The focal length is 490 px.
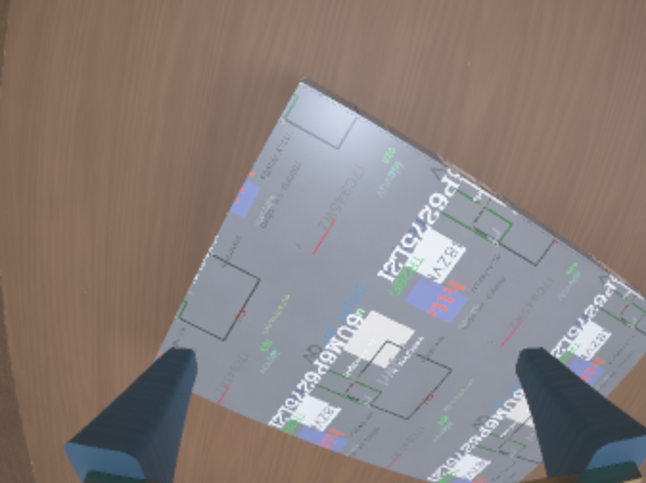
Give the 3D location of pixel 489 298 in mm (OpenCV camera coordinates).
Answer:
(78, 27, 219)

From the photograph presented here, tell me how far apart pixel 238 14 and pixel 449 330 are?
6.90 inches

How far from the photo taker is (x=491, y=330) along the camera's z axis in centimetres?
22.6

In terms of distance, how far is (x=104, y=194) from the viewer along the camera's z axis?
228 millimetres

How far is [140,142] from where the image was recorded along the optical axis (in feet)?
0.714

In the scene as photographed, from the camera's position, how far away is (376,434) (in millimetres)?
255

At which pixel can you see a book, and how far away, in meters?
(395, 303), 0.220 meters

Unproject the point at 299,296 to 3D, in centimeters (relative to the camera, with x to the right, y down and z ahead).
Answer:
(-1.0, 2.5, 21.8)

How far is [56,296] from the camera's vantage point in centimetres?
25.4

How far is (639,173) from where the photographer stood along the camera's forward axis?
22.2 cm

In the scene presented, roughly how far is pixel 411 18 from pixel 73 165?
178mm

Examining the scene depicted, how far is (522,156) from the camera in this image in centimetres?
21.9

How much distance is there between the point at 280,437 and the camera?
295 mm
